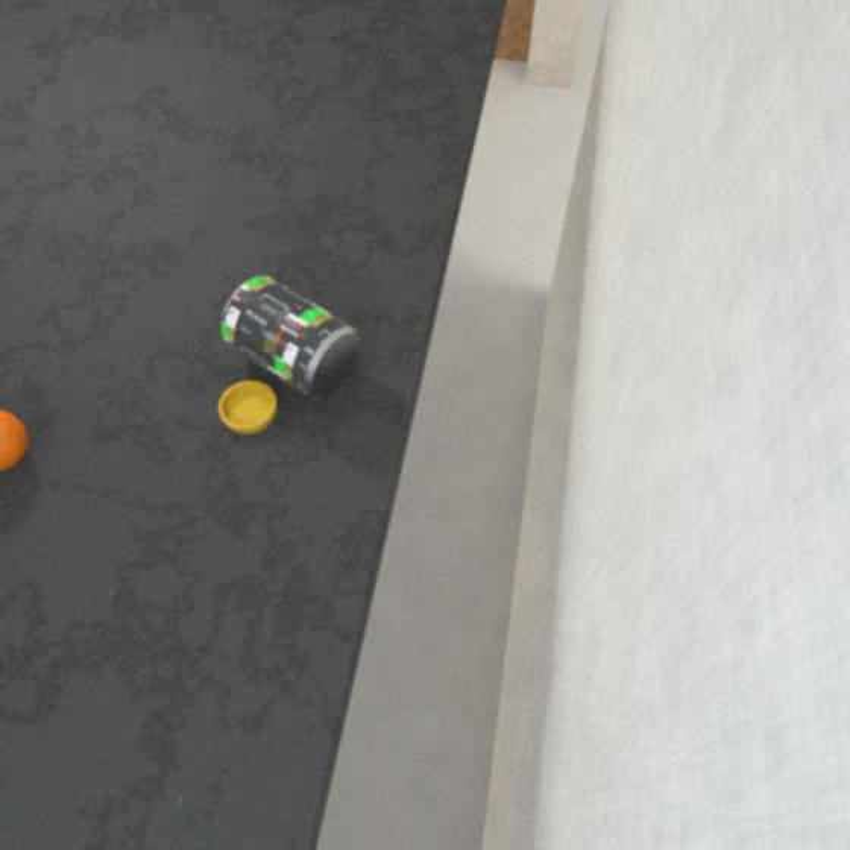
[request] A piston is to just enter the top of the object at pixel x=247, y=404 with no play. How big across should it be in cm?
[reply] 4.6
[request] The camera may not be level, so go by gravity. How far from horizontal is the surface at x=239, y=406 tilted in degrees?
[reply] 0
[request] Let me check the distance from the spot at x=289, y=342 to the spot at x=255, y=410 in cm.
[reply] 8.1
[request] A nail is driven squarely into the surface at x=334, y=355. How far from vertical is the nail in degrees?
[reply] 90
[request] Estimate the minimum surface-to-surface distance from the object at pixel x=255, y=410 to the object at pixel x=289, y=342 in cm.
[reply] 1.3
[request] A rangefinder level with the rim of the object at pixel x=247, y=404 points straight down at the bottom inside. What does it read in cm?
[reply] 0.9
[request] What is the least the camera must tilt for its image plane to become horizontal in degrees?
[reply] 32
